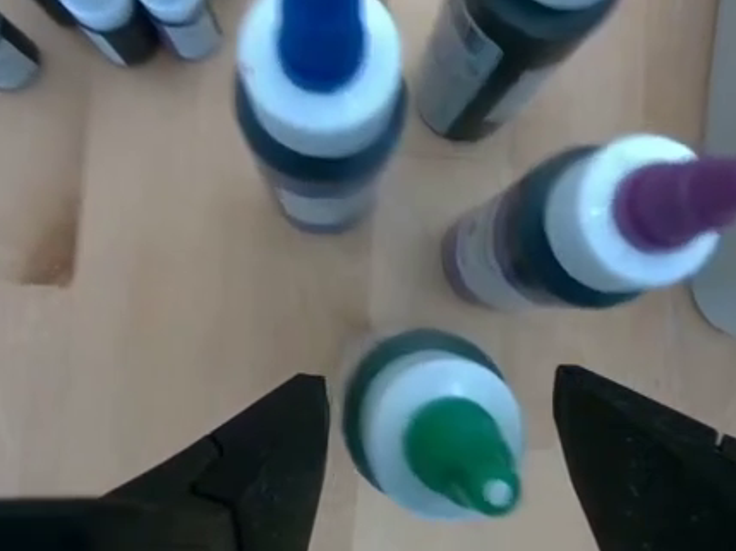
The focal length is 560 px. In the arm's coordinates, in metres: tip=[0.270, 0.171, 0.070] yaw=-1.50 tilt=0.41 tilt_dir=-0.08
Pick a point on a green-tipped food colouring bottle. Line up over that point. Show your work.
Green-tipped food colouring bottle: pixel (436, 429)
Going straight down, the gripper lands at: (444, 387)
Error right in the image ≈ -0.005 m
Error up in the image ≈ -0.004 m
Image right, in the arm's axes = (cos(yaw), sin(yaw)) = (cos(-1.50), sin(-1.50)) = (0.071, -0.997)
Image up, in the arm's axes = (-sin(yaw), cos(yaw)) = (0.997, 0.071)
Move = error right * image right + error up * image up = -0.005 * (0.071, -0.997) + (-0.004) * (0.997, 0.071) = (-0.004, 0.005) m
New position = tip + move = (0.270, 0.171) + (-0.004, 0.005) = (0.266, 0.176) m
Distance to move = sqrt((-0.004)^2 + 0.005^2) = 0.006 m
Already lined up (within 0.02 m)? 0.006 < 0.02, so yes
